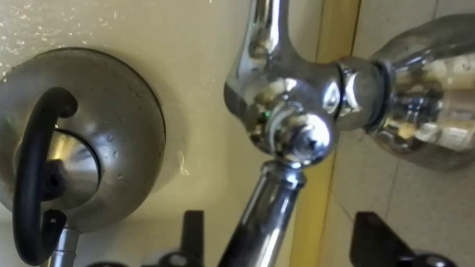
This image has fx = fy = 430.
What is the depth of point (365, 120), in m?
0.193
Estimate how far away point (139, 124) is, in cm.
40.8
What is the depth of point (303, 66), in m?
0.179
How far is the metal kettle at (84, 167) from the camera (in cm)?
42.5
